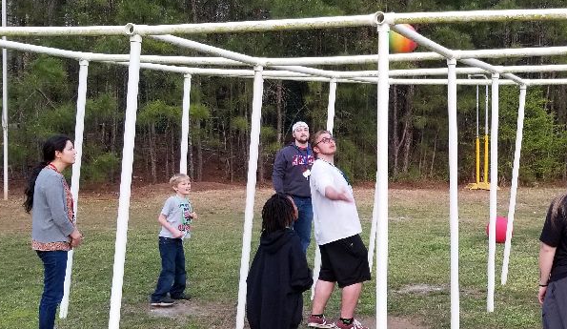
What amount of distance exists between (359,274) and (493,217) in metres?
1.51

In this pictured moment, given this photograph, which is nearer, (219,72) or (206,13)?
(219,72)

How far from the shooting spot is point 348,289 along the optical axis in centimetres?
630

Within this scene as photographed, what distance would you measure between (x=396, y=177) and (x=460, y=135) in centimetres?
328

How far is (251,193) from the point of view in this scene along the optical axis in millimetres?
6230

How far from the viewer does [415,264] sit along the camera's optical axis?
9823mm

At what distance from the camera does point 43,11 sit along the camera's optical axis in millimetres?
23629

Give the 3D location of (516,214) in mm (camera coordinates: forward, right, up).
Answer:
(15721, 4832, -1030)

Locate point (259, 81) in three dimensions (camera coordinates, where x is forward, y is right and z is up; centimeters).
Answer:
(648, -20, 70)

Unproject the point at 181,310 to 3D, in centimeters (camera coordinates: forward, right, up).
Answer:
(742, -100, -143)

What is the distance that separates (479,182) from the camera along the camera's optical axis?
22.9m

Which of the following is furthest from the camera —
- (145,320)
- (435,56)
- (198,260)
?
(198,260)

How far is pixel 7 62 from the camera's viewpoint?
2021 cm

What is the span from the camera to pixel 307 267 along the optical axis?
482 centimetres

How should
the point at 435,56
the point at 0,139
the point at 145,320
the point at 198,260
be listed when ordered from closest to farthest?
1. the point at 435,56
2. the point at 145,320
3. the point at 198,260
4. the point at 0,139

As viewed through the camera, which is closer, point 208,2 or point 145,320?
point 145,320

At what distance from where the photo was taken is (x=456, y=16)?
4.42 m

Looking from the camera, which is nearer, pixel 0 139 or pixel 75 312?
pixel 75 312

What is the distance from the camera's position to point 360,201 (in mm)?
18923

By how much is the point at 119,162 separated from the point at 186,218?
14.3m

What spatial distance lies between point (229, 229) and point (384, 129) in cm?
983

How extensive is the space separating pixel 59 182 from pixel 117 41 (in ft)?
42.6

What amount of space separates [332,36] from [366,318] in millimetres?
17649
